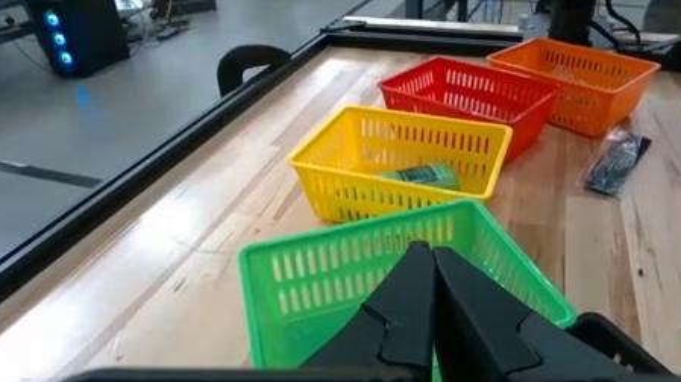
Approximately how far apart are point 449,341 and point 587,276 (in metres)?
0.32

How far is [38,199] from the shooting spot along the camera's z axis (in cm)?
246.7

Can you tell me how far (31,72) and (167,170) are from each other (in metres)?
4.22

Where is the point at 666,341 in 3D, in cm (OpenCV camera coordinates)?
(20.7, 9.6, 29.2)

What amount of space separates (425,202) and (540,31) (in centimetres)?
62.2

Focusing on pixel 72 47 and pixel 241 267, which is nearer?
pixel 241 267

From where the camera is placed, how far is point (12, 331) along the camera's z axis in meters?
0.36

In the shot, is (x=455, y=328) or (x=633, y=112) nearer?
(x=455, y=328)

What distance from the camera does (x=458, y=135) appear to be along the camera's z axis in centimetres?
47.2

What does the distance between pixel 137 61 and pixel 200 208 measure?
13.321 ft

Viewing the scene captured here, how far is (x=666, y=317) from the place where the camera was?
0.31m

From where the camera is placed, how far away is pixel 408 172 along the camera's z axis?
1.503 ft

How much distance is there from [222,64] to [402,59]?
293mm

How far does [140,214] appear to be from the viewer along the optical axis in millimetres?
476

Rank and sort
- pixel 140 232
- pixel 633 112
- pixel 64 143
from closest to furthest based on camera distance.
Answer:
pixel 140 232 < pixel 633 112 < pixel 64 143

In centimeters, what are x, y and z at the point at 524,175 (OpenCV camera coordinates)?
(18.6, -1.6, 48.4)

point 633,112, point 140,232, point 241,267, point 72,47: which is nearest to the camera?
point 241,267

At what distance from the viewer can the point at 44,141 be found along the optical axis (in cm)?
297.3

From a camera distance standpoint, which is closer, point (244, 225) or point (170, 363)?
point (170, 363)

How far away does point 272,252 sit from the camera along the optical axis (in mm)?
324

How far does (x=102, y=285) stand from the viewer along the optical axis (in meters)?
0.39

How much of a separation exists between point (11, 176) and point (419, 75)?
9.016 ft

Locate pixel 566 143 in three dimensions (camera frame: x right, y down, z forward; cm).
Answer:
(25.5, -5.4, 53.3)
